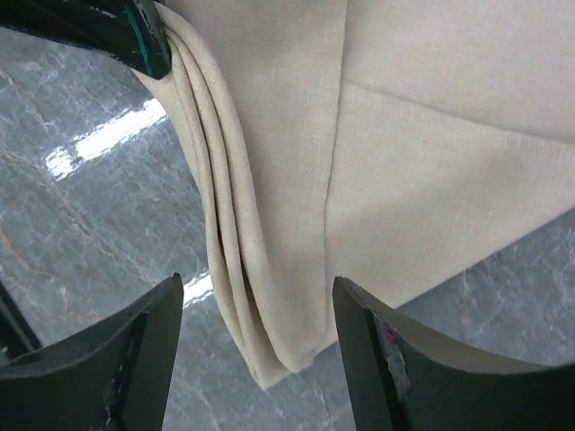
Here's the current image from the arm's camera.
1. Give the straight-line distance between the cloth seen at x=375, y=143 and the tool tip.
about 0.116 m
